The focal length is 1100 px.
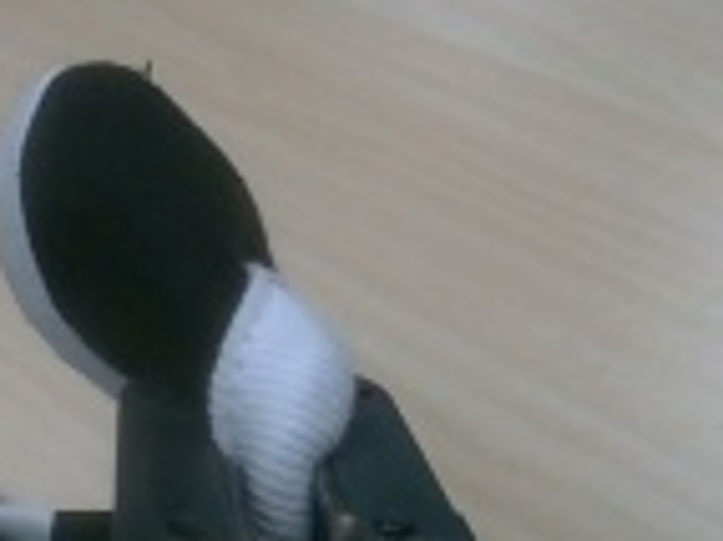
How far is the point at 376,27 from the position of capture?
0.352 metres

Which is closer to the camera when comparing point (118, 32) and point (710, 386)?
point (710, 386)

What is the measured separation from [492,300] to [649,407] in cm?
4.2

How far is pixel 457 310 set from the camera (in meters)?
0.259

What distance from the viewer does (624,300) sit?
26.5 centimetres

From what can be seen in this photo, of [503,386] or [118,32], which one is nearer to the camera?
[503,386]

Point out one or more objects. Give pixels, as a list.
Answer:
- shoulder strap (139, 230)

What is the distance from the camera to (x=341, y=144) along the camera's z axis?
0.306 metres

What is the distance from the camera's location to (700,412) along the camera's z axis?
24.0cm

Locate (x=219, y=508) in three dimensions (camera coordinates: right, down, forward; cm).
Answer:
(-1.1, 1.9, 8.5)

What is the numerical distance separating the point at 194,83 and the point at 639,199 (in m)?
0.128

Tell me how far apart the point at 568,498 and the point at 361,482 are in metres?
0.140

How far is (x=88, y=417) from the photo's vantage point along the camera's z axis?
0.230m

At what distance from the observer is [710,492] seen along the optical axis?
22.5 centimetres

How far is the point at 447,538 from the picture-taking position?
82 millimetres

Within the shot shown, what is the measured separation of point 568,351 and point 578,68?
114 mm

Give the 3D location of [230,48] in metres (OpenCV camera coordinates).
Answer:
(-0.041, -0.068, 0.342)
